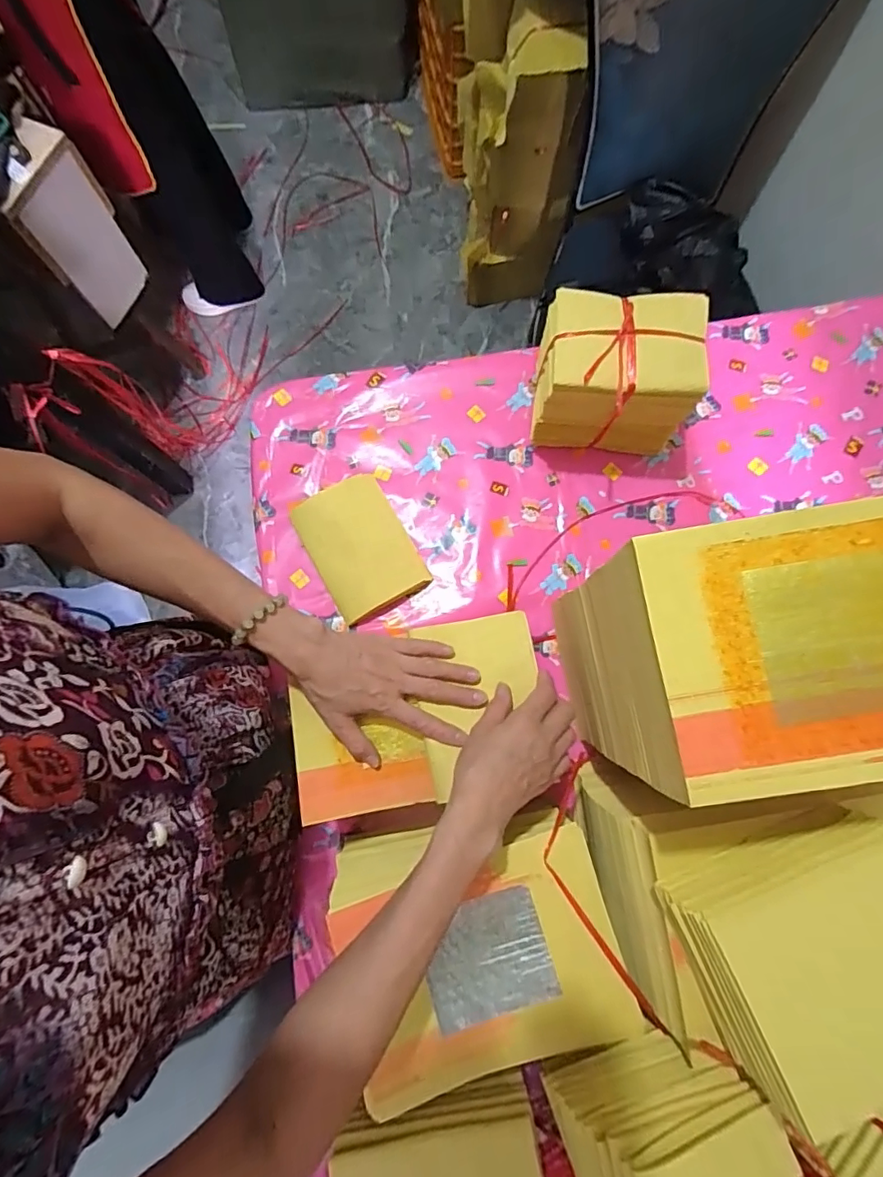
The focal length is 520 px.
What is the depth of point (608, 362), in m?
0.56
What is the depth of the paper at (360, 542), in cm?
65.1
